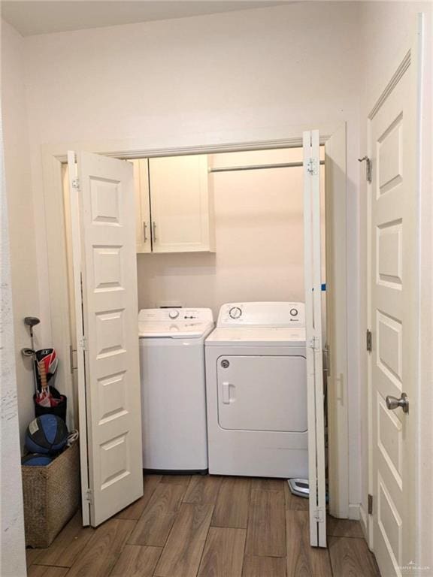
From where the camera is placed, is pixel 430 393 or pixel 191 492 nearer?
pixel 430 393

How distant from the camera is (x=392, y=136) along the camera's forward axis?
135 centimetres

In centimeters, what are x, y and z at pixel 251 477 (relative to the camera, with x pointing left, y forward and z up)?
(-23, 242, -124)

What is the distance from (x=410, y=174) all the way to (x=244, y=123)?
116 cm

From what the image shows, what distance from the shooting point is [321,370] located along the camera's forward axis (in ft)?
5.56

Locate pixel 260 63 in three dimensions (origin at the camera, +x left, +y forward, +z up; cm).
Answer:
(-24, 201, 122)

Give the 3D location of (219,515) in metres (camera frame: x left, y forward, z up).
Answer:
(-0.02, 2.05, -1.26)

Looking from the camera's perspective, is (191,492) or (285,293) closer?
(191,492)

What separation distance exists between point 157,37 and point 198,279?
1.75 metres

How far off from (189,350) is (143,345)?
316 millimetres

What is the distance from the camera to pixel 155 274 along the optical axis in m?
3.24

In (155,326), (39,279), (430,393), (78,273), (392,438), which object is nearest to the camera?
(430,393)

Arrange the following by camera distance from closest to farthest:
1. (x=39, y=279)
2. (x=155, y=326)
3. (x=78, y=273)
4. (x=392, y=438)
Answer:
(x=392, y=438) → (x=78, y=273) → (x=39, y=279) → (x=155, y=326)

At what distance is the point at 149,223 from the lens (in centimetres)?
293

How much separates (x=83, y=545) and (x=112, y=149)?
2121 mm

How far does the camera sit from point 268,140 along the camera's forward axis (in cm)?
201

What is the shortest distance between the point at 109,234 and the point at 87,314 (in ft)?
1.47

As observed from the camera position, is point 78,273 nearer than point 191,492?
Yes

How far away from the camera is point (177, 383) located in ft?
8.06

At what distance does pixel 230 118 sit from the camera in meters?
2.05

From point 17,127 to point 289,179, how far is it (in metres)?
1.96

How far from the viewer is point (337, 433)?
2.00 metres

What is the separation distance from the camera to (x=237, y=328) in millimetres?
2783
